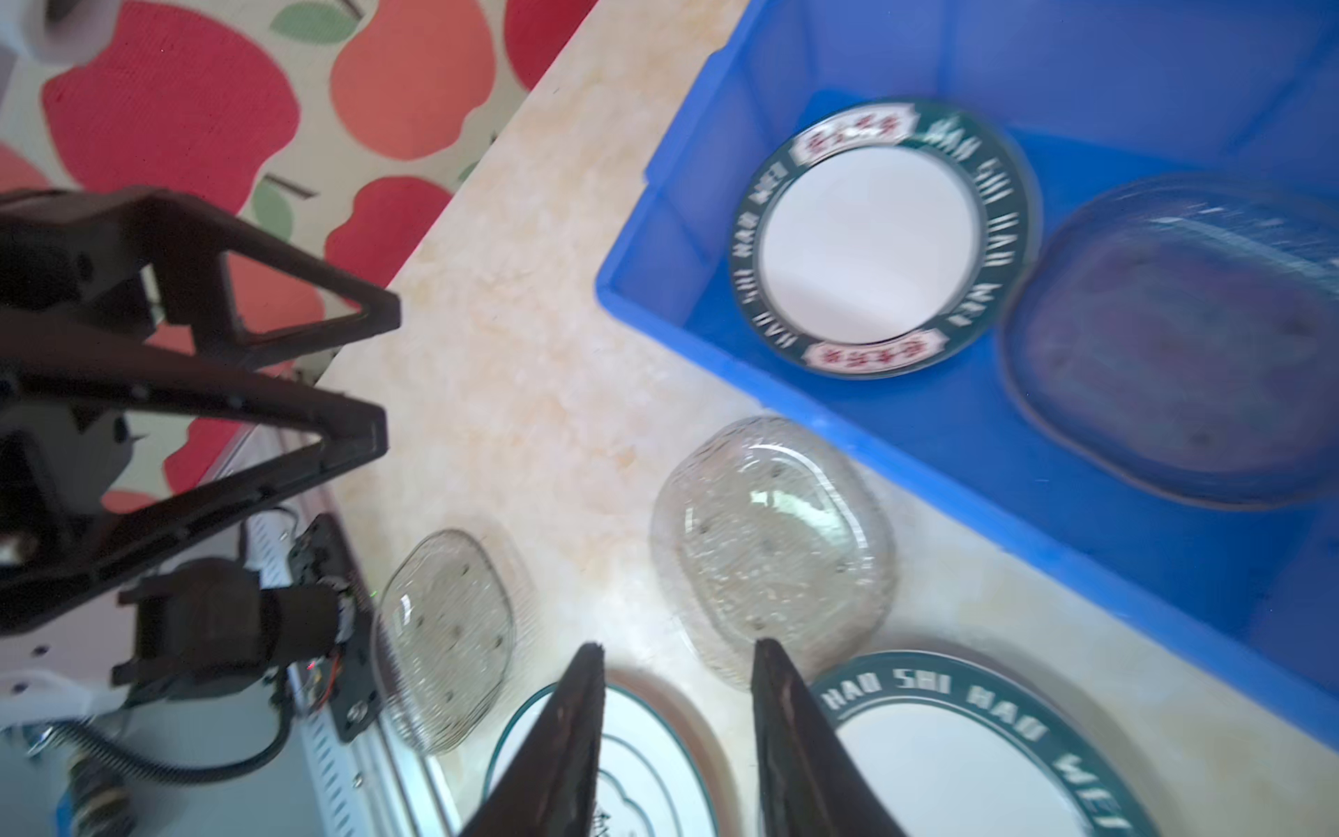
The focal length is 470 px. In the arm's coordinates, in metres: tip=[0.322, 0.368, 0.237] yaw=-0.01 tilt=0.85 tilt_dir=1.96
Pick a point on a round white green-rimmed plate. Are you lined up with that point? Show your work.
Round white green-rimmed plate: pixel (886, 236)
Where the gripper would land if lowered vertically: (814, 589)
Error right in the picture ≈ 0.066 m
Error up in the picture ≈ 0.204 m
Picture right, in the arm's axes = (cos(yaw), sin(yaw)) = (cos(-0.01), sin(-0.01)) = (1.000, -0.010)
Picture up, in the arm's axes = (-sin(yaw), cos(yaw)) = (0.010, 1.000)
Move = error right × picture right + error up × picture up = 0.066 × (1.000, -0.010) + 0.204 × (0.010, 1.000) = (0.068, 0.203) m
Goal = tip + move = (0.322, 0.368) + (0.068, 0.203) = (0.390, 0.571) m
Length of the move = √(0.068² + 0.203²) = 0.214 m
Lined up (within 0.02 m)? 0.214 ≥ 0.02, so no
